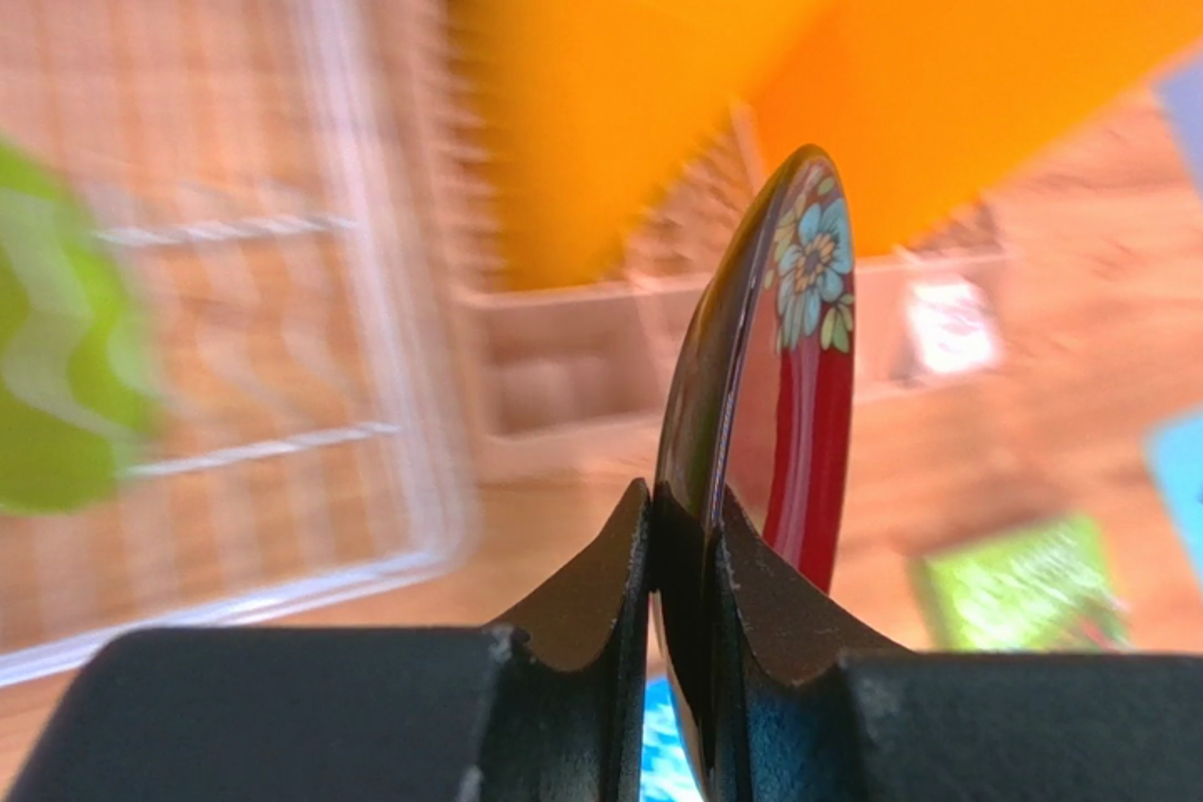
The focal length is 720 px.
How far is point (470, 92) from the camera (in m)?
0.426
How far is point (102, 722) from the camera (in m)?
0.031
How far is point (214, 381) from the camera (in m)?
0.344
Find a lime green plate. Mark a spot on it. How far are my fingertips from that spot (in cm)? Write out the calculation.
Where the fingertips would meet: at (681, 497), depth ≈ 14.9 cm
Lime green plate: at (30, 336), depth ≈ 27.2 cm
Forward = object depth − fingertip depth = 27.2 − 14.9 = 12.3 cm
Right of the fingertips ≈ -24.9 cm
Down from the fingertips ≈ -4.6 cm
Distance = √(forward² + right² + down²) = √(12.3² + (-24.9)² + (-4.6)²) = 28.2 cm
